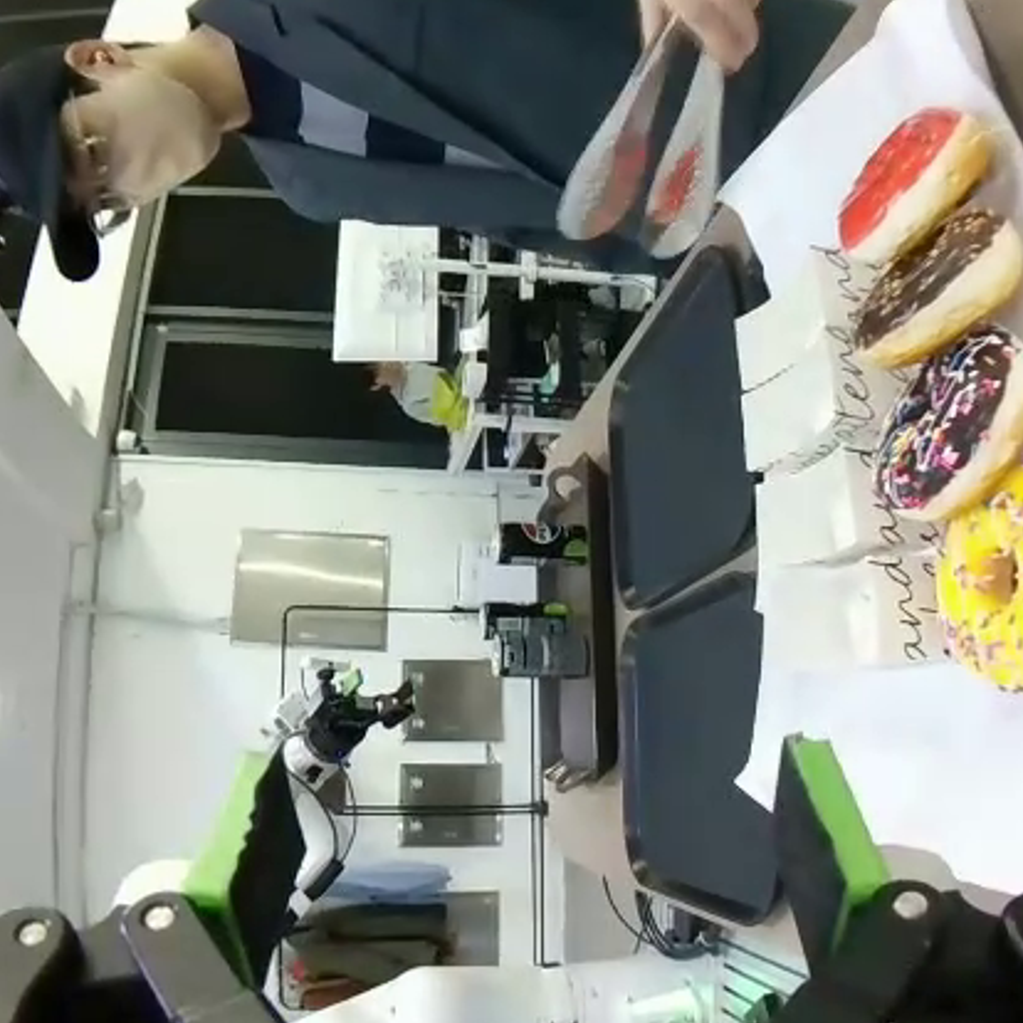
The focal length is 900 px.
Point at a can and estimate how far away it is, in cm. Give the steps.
Position in the image: (520, 542)
Opposite edges: (492, 544), (586, 544)
Apparent size = 586 - 492 = 94 px
Actual size: about 11.6 cm
Distance from the camera = focal length * actual size / apparent size = 900 * 11.6 / 94 = 111.1 cm
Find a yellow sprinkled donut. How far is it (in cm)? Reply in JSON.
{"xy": [1019, 574], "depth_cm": 32.1}
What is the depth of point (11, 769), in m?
2.776
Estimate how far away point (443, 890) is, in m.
3.545
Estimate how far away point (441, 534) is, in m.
3.981
